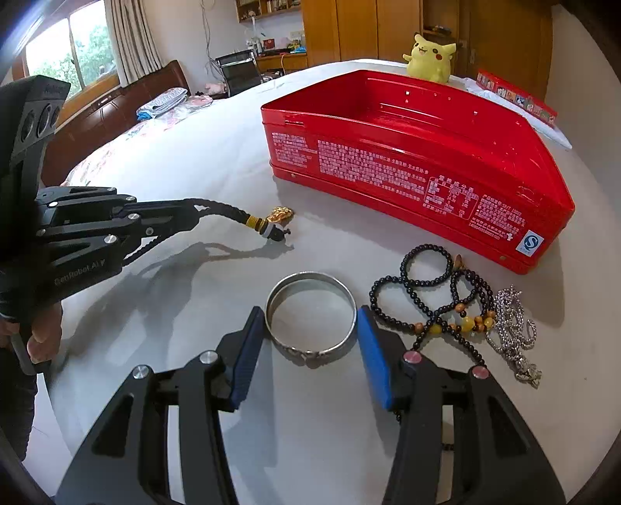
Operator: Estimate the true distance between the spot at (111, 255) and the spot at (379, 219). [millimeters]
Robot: 168 millimeters
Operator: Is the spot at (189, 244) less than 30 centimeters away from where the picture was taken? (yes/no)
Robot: yes
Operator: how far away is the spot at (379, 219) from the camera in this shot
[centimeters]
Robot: Depth: 16.7 centimeters.
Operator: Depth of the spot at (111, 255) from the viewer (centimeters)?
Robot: Depth: 8.4 centimeters.
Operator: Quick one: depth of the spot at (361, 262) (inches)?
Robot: Its depth is about 5.7 inches.
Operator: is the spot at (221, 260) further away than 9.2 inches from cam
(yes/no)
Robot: no
